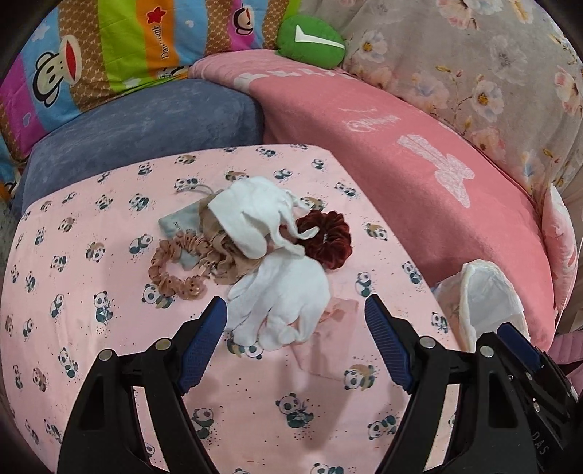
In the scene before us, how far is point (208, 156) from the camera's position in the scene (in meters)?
0.326

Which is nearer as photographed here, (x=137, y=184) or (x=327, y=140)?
(x=137, y=184)

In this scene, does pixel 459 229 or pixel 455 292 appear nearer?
pixel 455 292

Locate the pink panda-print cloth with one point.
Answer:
(109,328)

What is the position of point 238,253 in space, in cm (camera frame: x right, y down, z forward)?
(-5.5, 1.4, 20.5)

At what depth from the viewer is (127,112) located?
16.50 inches

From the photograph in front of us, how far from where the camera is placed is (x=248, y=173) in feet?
1.051

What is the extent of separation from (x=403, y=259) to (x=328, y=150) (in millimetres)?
298

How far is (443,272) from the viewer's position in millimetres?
400

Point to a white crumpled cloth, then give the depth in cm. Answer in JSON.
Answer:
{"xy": [287, 295], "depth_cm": 19.3}

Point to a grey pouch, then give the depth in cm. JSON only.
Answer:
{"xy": [173, 223], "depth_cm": 23.2}

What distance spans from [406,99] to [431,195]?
0.751 meters

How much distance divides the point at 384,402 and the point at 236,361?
153 millimetres

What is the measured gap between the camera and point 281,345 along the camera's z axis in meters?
0.184

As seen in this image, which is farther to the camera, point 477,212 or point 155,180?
point 477,212

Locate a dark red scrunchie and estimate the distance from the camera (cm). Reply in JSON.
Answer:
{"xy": [329, 239], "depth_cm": 24.8}

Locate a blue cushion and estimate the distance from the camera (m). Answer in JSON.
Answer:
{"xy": [145, 123], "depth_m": 0.390}

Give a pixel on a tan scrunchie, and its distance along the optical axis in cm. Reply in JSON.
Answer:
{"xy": [171, 272], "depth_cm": 20.5}

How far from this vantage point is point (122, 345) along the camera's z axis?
0.147m

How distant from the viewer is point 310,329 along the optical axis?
18.3 cm

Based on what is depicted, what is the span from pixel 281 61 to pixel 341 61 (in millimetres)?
370

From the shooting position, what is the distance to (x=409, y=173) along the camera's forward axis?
37.4 cm

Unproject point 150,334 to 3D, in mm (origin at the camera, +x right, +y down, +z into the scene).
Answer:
(-137, 90, 163)
